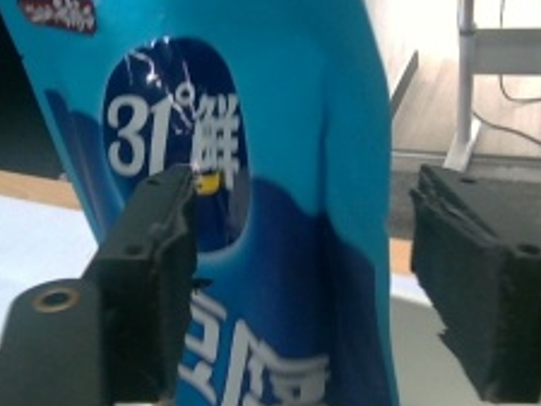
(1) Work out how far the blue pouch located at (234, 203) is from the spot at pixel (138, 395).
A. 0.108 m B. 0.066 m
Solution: B.
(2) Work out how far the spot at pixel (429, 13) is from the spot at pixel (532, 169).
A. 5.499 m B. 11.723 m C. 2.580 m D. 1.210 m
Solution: D.
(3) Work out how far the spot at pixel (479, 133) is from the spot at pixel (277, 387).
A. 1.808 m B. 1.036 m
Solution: A.
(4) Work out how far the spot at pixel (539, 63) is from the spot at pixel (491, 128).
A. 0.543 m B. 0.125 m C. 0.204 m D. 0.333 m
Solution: D.
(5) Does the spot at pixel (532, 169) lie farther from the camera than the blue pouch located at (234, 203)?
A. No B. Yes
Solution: B.
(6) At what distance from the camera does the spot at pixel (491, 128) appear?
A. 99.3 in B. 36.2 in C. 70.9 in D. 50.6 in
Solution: C.
